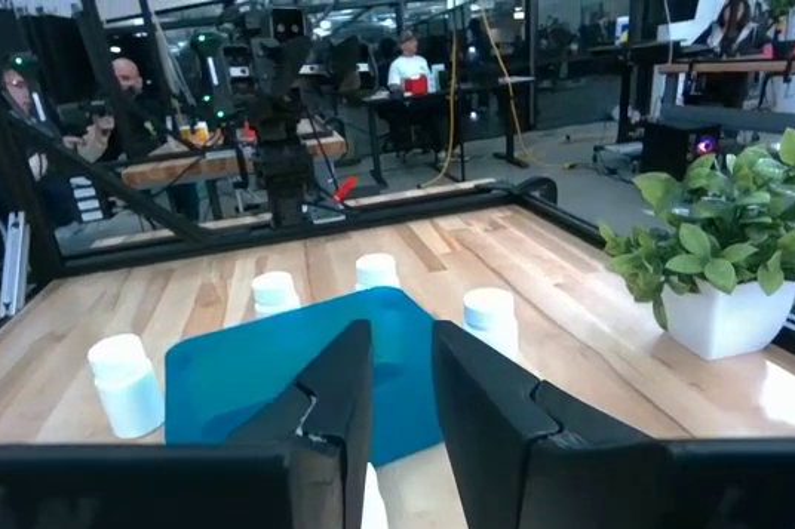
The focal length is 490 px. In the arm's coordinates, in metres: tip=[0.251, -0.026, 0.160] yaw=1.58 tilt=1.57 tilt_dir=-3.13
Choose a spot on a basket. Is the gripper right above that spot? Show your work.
Basket: pixel (249, 377)
Going straight down, the gripper lands: below the image
Gap right in the image ~ -0.127 m
Gap up in the image ~ 0.228 m
Image right, in the arm's axes = (cos(yaw), sin(yaw)) = (cos(1.58), sin(1.58)) = (-0.009, 1.000)
Image up, in the arm's axes = (-sin(yaw), cos(yaw)) = (-1.000, -0.009)
Move = gap right * image right + gap up * image up = -0.127 * (-0.009, 1.000) + 0.228 * (-1.000, -0.009) = (-0.227, -0.129) m
Goal = tip + move = (0.251, -0.026) + (-0.227, -0.129) = (0.024, -0.155) m
Length of the move = sqrt((-0.227)**2 + (-0.129)**2) = 0.261 m
Lined up (within 0.02 m)? 0.261 >= 0.02, so no
